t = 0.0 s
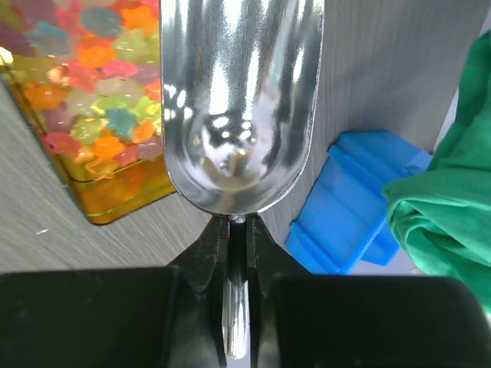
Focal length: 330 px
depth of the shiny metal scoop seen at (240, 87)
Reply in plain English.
Measured from the camera, the shiny metal scoop seen at (240, 87) is 12.5 centimetres away.
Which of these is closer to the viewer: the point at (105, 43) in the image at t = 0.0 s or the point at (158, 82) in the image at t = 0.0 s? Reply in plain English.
Looking at the point at (105, 43) in the image at t = 0.0 s and the point at (158, 82) in the image at t = 0.0 s, what sits nearer the lens is the point at (105, 43) in the image at t = 0.0 s.
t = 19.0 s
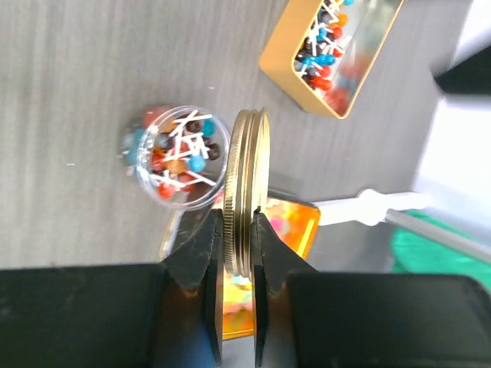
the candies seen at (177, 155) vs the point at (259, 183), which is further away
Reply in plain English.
From the camera's viewpoint, the farther of the candies seen at (177, 155) and the point at (259, 183) is the candies seen at (177, 155).
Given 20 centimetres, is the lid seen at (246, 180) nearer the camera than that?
Yes
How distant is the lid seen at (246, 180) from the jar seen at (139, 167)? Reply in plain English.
Between the jar seen at (139, 167) and the lid seen at (246, 180), the distance is 14.7 centimetres.
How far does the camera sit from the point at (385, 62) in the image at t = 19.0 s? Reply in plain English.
The point at (385, 62) in the image at t = 19.0 s lies at roughly 48.8 centimetres from the camera.
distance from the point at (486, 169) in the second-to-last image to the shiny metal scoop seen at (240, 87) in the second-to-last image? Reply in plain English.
Straight-line distance, the point at (486, 169) in the second-to-last image to the shiny metal scoop seen at (240, 87) in the second-to-last image: 22.0 centimetres.
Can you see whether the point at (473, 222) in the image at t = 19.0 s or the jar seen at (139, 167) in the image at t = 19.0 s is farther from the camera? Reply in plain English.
In terms of distance to the camera, between the point at (473, 222) in the image at t = 19.0 s and the jar seen at (139, 167) in the image at t = 19.0 s the larger belongs to the point at (473, 222) in the image at t = 19.0 s.
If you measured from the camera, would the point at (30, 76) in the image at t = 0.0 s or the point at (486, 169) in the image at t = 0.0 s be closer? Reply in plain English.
Out of the point at (30, 76) in the image at t = 0.0 s and the point at (486, 169) in the image at t = 0.0 s, closest to the camera is the point at (30, 76) in the image at t = 0.0 s.
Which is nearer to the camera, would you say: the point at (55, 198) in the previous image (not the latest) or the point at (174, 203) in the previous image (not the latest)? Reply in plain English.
Out of the point at (55, 198) in the previous image (not the latest) and the point at (174, 203) in the previous image (not the latest), closest to the camera is the point at (55, 198) in the previous image (not the latest).
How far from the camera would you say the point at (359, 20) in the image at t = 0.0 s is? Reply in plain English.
From the lens, the point at (359, 20) in the image at t = 0.0 s is about 31.9 centimetres away.
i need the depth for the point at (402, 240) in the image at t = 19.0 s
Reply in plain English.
The picture puts the point at (402, 240) in the image at t = 19.0 s at a depth of 54.0 centimetres.
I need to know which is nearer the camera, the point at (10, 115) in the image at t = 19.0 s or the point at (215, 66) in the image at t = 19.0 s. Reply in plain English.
Between the point at (10, 115) in the image at t = 19.0 s and the point at (215, 66) in the image at t = 19.0 s, the one more in the foreground is the point at (10, 115) in the image at t = 19.0 s.
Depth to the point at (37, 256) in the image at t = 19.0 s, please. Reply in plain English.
The estimated depth of the point at (37, 256) in the image at t = 19.0 s from the camera is 26.6 centimetres.
